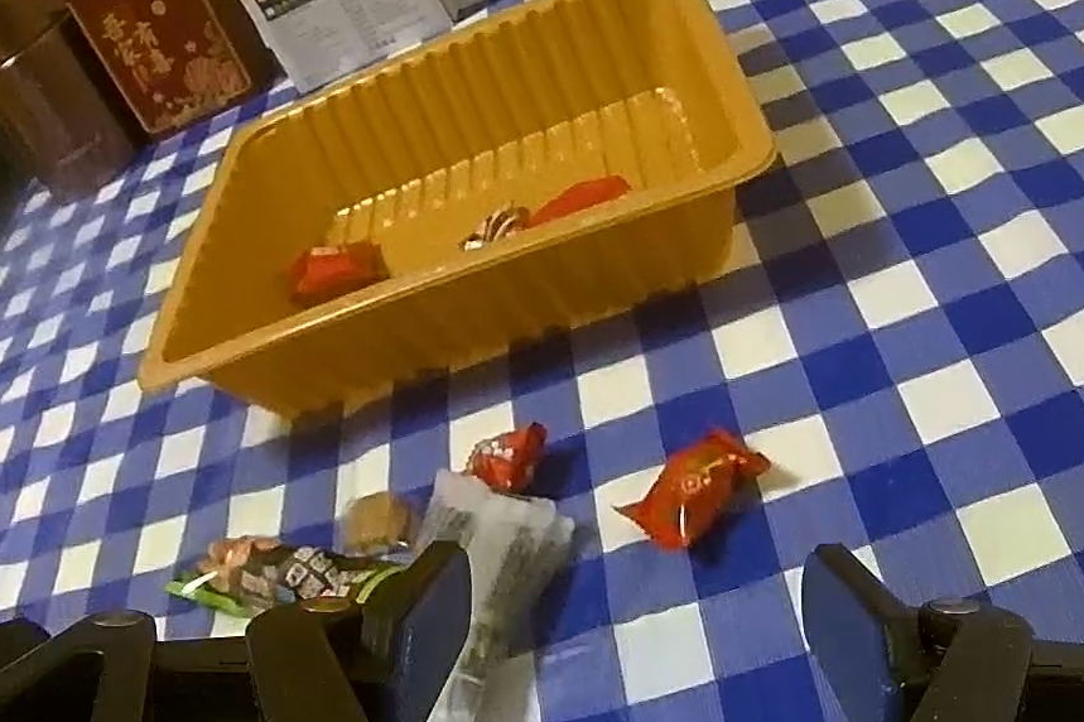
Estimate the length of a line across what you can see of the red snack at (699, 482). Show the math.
Real size: about 4.2 cm
Endpoints: (647, 535), (741, 441)
Size in pixels = sqrt((741 - 647)^2 + (535 - 441)^2) = 133 px
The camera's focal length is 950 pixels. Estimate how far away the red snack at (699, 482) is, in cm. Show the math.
Depth = focal length * real size / size in pixels = 950 * 4.2 / 133 = 30.0 cm
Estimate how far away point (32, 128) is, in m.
0.634
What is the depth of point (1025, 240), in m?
0.335
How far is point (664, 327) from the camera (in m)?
0.367
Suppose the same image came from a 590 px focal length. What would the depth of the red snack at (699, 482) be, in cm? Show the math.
Depth = focal length * real size / size in pixels = 590 * 4.2 / 133 = 18.6 cm
